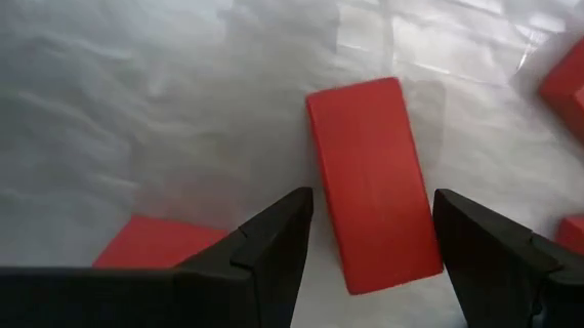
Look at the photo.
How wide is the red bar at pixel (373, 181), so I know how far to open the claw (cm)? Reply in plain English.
The span of the red bar at pixel (373, 181) from edge to edge is 2.9 cm.
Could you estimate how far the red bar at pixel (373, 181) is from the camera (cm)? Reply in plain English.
The picture puts the red bar at pixel (373, 181) at a depth of 9.4 cm.
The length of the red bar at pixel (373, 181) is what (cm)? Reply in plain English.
Judging from the image, the red bar at pixel (373, 181) is about 5.8 cm long.
